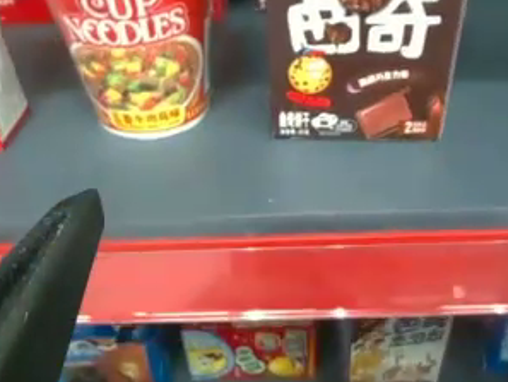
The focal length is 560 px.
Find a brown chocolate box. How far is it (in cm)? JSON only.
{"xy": [365, 31], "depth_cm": 25.1}
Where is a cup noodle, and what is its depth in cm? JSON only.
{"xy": [134, 23], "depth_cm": 25.2}
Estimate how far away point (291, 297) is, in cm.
25.1
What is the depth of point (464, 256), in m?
0.243
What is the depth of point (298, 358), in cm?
63.5
